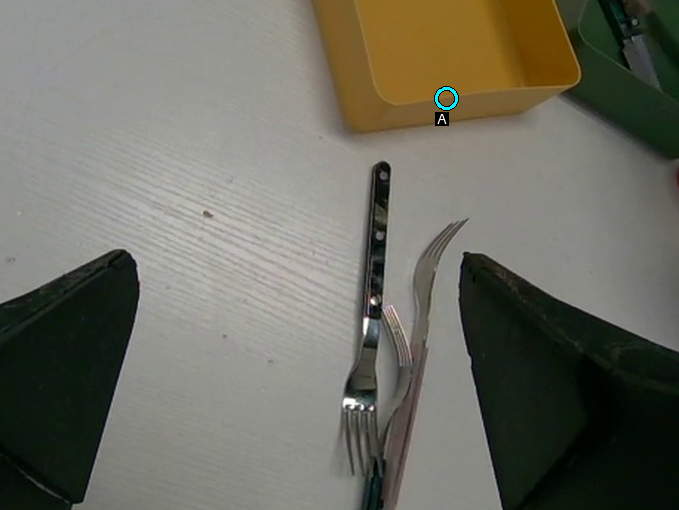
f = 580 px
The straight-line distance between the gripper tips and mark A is 287 millimeters.
